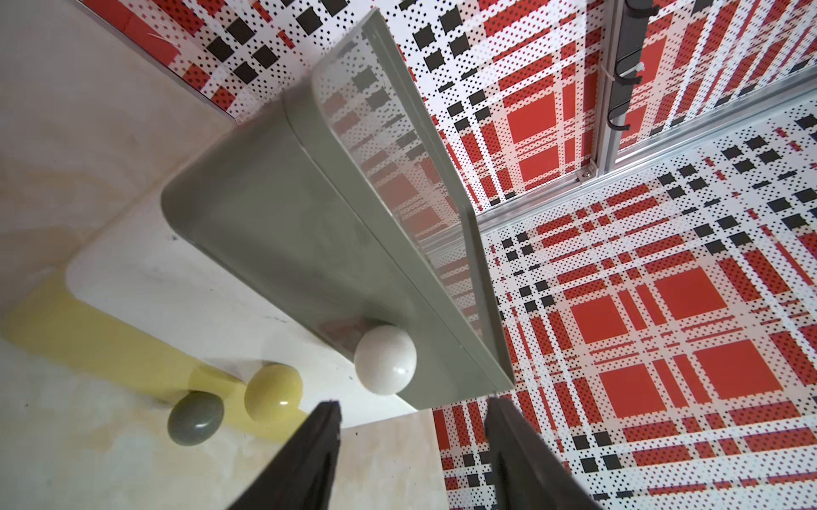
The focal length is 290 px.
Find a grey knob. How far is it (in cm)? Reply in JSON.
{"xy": [195, 417], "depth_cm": 17.1}
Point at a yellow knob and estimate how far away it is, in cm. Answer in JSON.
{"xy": [273, 390], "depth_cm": 14.9}
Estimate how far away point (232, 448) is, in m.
0.22
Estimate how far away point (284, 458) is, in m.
0.07
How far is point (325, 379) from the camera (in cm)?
16.6
